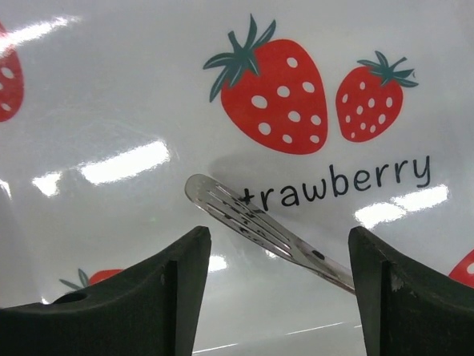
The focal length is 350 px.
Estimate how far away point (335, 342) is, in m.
0.20
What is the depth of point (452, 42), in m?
0.16
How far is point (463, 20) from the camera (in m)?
0.16
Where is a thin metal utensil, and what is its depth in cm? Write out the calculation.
Position in the image: (212, 196)
Edges: (263, 248), (279, 223)
Span in the image = sqrt((279 - 263)**2 + (248 - 223)**2) = 30 px
Physical span ~ 1.6 cm
Depth = focal length * physical span / span in the image = 350 * 1.6 / 30 = 18.7 cm
